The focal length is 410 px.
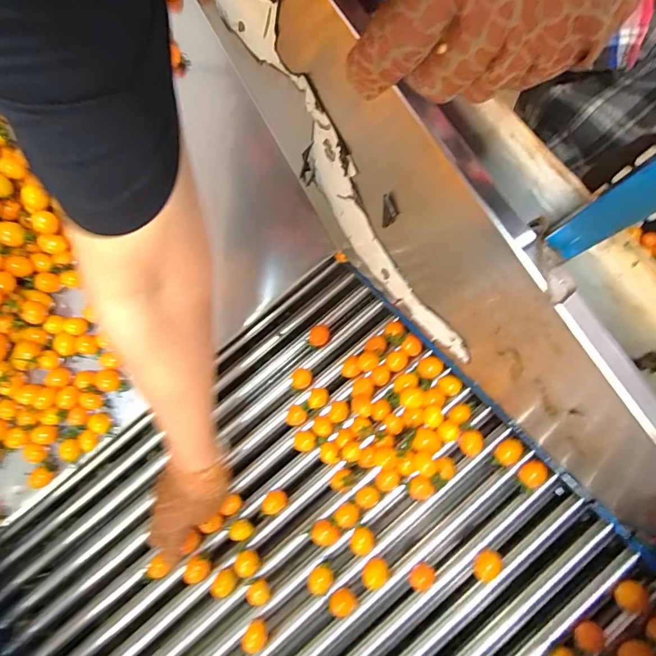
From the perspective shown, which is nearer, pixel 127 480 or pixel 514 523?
pixel 514 523

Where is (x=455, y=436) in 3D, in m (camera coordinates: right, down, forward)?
(0.146, 0.124, 0.463)

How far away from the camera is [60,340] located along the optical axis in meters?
0.486

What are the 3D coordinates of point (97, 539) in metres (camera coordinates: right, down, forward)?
(-0.295, 0.271, 0.520)

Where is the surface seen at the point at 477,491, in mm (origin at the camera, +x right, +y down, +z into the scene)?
(165, 181, 450)

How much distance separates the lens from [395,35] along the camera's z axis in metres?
0.140

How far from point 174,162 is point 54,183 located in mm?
56

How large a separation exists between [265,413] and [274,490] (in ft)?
0.308

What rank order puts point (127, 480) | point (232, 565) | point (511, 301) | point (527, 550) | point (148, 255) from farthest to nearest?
point (127, 480)
point (232, 565)
point (527, 550)
point (511, 301)
point (148, 255)

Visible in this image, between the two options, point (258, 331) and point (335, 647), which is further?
point (258, 331)

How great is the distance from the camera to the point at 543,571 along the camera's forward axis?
0.408m

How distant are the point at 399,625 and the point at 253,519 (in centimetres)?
19.2

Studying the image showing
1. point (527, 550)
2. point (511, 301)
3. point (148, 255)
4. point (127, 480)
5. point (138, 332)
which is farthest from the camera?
point (127, 480)

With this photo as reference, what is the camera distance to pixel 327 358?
540 millimetres

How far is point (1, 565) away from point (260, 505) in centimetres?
35.8

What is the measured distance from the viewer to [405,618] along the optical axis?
42.1cm

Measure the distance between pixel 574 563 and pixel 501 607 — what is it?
3.36 inches

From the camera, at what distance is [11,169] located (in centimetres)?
45.4

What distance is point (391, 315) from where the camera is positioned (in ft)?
1.764

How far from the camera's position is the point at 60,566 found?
1.674ft

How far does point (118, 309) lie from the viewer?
245mm

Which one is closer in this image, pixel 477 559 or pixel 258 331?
pixel 477 559

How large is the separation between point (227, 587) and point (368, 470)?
0.204m
